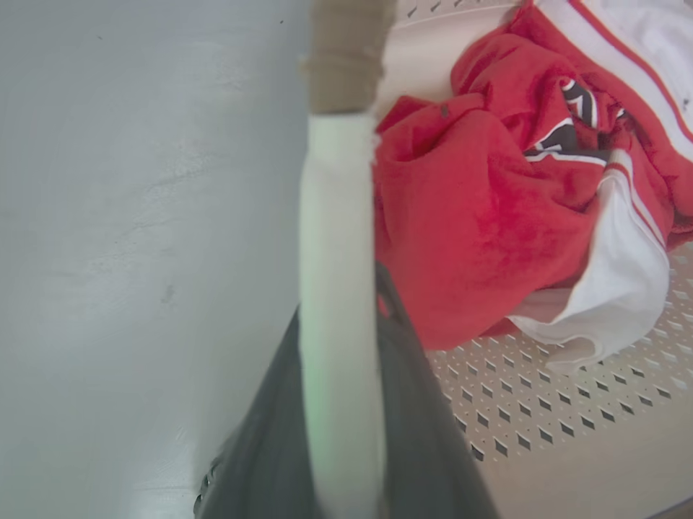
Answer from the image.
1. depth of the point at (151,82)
20.2cm
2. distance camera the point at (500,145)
15.5cm
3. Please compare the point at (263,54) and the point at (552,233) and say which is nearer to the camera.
the point at (552,233)
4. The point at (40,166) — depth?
21.4cm
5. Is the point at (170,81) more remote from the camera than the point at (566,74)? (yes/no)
yes
